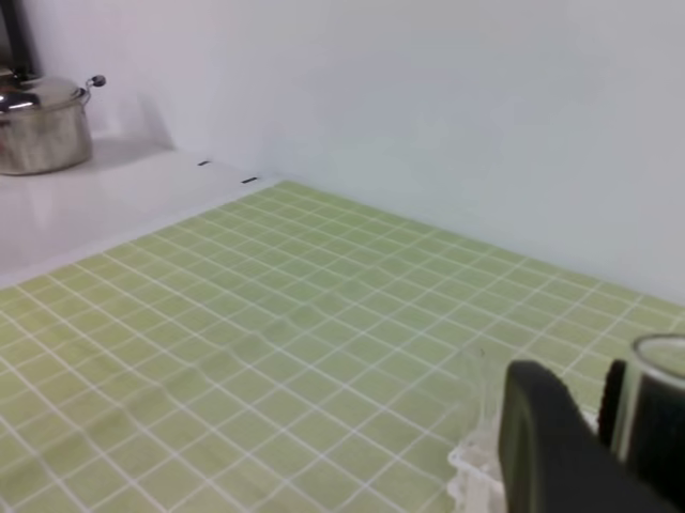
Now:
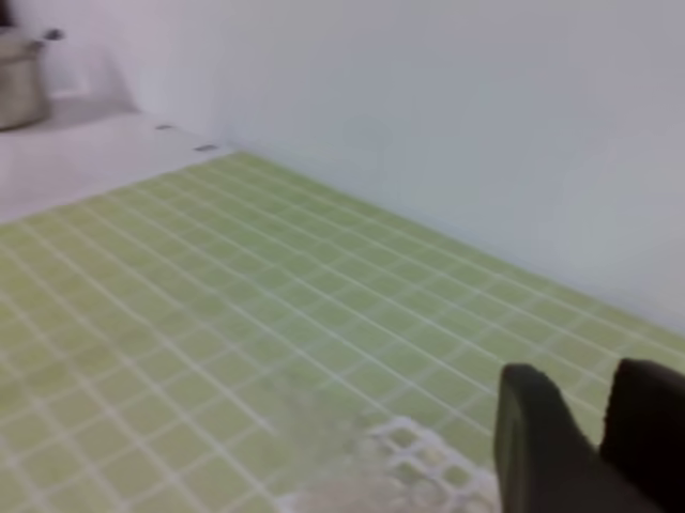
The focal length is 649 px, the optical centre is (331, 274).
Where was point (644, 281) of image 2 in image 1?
[682, 275]
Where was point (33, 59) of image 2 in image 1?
[78, 104]
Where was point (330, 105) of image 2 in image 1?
[377, 136]
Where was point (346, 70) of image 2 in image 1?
[394, 104]
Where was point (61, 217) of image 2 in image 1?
[141, 248]
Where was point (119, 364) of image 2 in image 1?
[243, 369]
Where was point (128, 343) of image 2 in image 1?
[245, 351]
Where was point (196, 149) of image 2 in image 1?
[242, 181]
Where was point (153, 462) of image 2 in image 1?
[303, 445]
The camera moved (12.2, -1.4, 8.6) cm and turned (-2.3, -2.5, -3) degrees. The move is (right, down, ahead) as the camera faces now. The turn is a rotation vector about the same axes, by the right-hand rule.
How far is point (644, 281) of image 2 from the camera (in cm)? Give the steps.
In image 1: (682, 275)
Lens distortion: small
With the camera's turn undone = (682, 275) rotated by (2.3, 2.5, 3) degrees = (720, 268)
Disparity in x = 720 - 644 = 76 px
Pixels from centre = 720 - 331 = 389 px
Depth = (focal length × move right - pixels from centre × move ahead) / disparity = (649 × 12.2 - 389 × 8.6) / 76 = (7917.8 - 3345.4) / 76 = 4572.4 / 76 = 60.2 cm
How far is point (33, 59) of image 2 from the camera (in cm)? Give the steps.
In image 1: (78, 104)
Lens distortion: small
With the camera's turn undone = (78, 104) rotated by (2.3, 2.5, 3) degrees = (117, 66)
Disparity in x = 117 - 33 = 84 px
Pixels from centre = 117 - 331 = -214 px
Depth = (focal length × move right - pixels from centre × move ahead) / disparity = (649 × 12.2 - (-214) × 8.6) / 84 = (7917.8 - (-1840.4)) / 84 = 9758.2 / 84 = 116.2 cm
